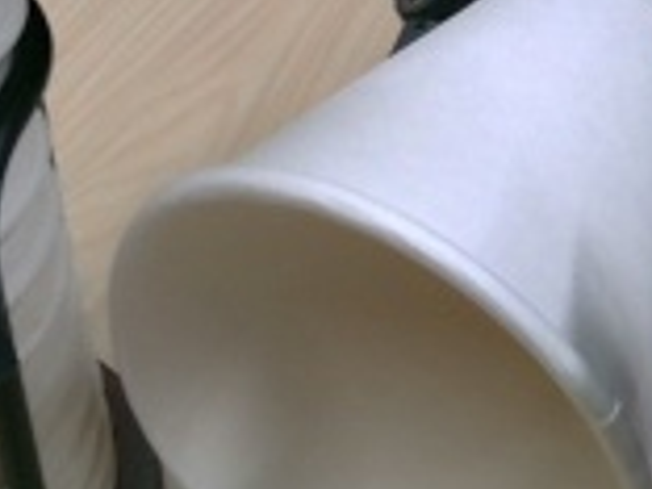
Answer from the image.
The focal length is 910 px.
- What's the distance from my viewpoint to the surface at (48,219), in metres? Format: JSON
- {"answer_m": 0.161}
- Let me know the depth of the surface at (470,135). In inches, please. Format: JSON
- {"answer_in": 4.8}
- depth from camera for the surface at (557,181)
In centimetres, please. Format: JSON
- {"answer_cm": 12.0}
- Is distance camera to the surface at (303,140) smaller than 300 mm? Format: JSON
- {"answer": true}
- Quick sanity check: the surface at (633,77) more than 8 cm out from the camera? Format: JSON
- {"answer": true}
